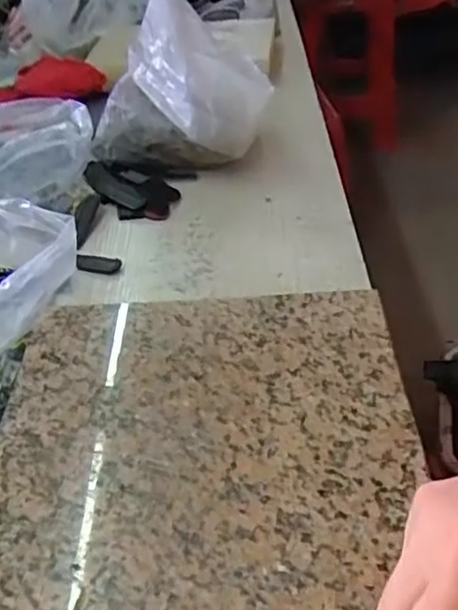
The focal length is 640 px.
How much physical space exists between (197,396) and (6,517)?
15.6 centimetres

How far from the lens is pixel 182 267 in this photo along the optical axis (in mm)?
661

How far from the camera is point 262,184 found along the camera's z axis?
2.571 feet

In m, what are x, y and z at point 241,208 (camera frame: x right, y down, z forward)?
(0.015, -0.111, 0.745)

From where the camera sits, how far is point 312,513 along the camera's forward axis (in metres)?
0.40

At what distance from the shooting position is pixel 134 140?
30.93 inches

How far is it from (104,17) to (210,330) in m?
0.77

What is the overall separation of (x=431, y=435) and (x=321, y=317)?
829 mm

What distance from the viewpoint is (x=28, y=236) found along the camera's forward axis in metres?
0.61

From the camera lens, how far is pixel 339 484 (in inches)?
16.17

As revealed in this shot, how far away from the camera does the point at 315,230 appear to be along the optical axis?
71.1 centimetres

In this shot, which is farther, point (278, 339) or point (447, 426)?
point (447, 426)

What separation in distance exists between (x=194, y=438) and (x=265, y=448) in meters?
0.05

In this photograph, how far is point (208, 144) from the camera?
2.493ft

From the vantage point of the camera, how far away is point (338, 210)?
73.5 cm

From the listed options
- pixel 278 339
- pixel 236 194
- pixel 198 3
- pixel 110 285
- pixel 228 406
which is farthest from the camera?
pixel 198 3

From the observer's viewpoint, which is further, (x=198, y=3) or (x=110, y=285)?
(x=198, y=3)

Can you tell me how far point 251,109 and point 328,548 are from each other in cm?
50.4

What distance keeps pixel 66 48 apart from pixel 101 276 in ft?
1.85

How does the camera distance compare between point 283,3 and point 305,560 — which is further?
point 283,3

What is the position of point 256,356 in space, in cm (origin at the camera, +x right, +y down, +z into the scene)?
(2.2, 4.1, 50.9)

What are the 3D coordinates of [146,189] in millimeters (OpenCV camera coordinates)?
(-99, -138, 766)

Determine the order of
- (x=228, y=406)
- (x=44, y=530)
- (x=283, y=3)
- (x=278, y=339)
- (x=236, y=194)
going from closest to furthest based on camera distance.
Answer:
(x=44, y=530), (x=228, y=406), (x=278, y=339), (x=236, y=194), (x=283, y=3)
